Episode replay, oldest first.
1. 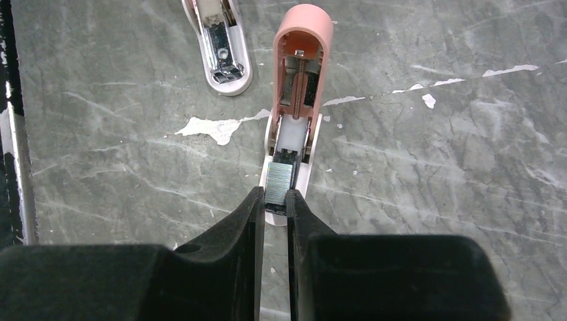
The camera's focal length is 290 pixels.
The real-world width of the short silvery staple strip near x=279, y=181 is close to 0.013 metres.
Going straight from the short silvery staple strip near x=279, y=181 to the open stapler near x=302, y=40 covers 0.075 metres.
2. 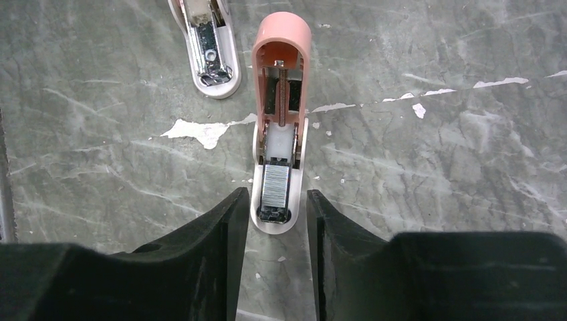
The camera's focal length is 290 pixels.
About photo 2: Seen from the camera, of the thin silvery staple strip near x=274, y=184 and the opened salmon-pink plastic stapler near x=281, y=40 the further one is the thin silvery staple strip.
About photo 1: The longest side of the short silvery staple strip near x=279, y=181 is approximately 0.022 metres.
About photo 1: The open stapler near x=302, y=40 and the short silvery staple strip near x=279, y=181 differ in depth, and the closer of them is the open stapler.
